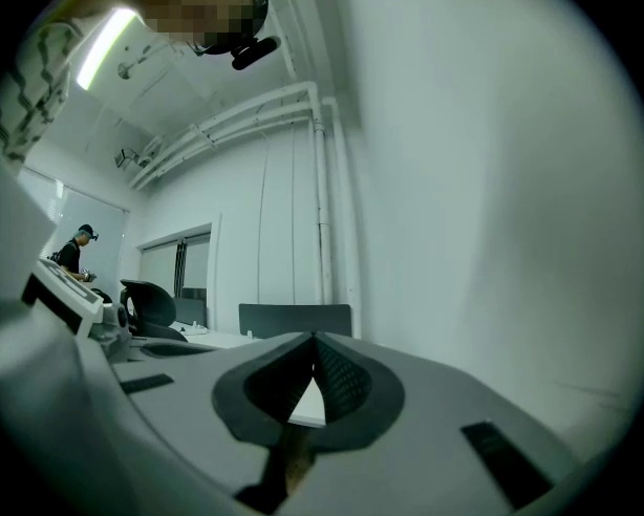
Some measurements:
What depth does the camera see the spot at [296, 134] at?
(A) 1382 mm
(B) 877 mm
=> A
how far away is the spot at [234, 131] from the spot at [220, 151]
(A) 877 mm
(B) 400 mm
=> B
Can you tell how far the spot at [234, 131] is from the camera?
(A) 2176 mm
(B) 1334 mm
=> B
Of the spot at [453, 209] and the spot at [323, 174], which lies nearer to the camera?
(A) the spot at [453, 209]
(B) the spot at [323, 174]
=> A
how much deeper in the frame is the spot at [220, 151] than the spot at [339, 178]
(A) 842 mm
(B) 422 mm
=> B
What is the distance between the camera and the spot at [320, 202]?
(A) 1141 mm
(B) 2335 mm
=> A
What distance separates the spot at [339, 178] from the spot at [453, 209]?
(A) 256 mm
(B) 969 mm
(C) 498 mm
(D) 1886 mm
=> B
